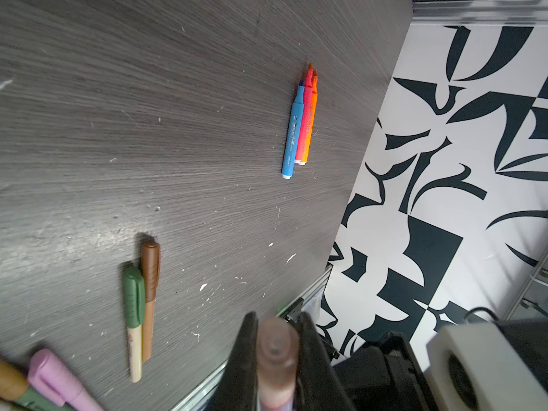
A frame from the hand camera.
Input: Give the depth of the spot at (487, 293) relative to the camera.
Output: 58.1 cm
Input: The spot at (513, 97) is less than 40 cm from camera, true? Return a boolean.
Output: False
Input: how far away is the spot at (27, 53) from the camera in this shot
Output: 11.2 cm
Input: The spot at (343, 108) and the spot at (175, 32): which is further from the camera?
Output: The spot at (343, 108)
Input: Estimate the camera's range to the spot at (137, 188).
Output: 18.0 cm
